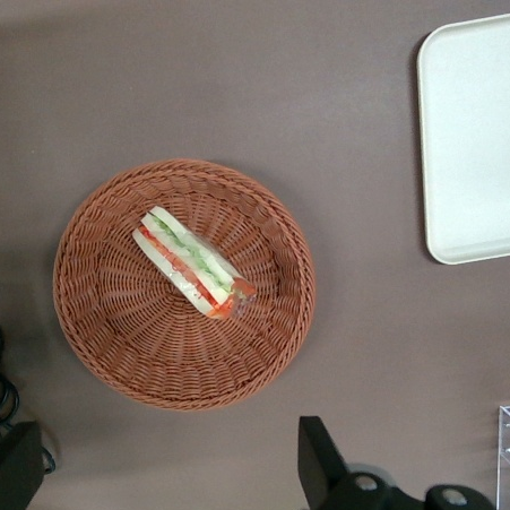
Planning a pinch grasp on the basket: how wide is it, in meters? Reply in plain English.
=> Approximately 0.289 m.
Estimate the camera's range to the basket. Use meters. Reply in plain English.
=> It's 0.532 m away.
